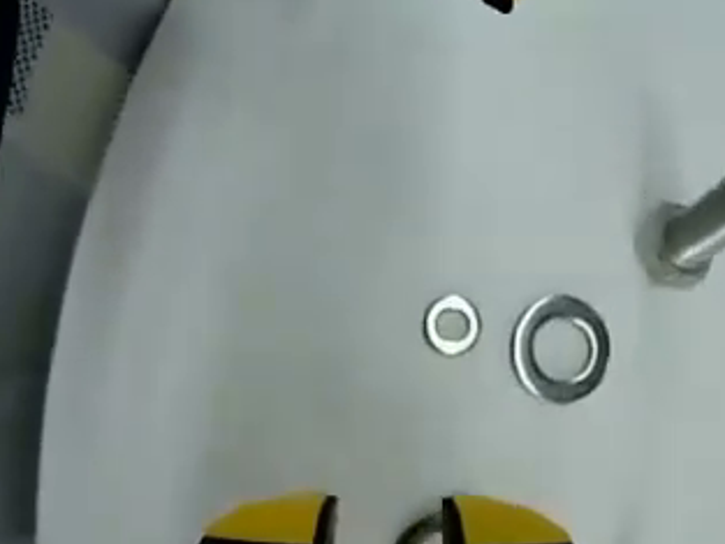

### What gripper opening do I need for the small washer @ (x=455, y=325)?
1.9 centimeters

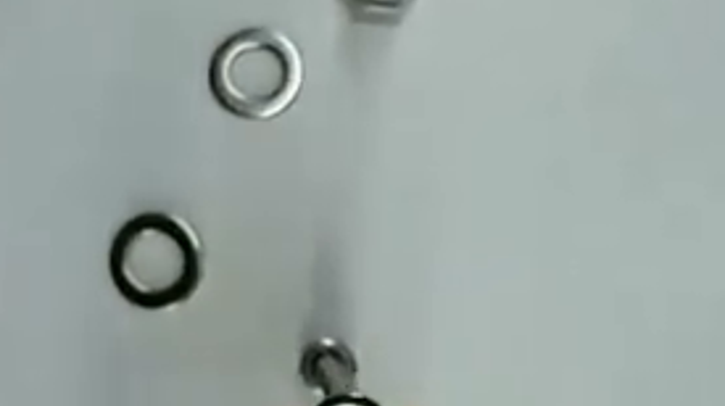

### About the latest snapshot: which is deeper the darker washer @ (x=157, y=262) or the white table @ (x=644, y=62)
the white table

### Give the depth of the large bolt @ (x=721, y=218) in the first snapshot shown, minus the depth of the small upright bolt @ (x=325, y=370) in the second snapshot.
-7.5 centimeters

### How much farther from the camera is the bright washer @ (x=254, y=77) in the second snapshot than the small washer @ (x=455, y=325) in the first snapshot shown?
5.4 centimeters

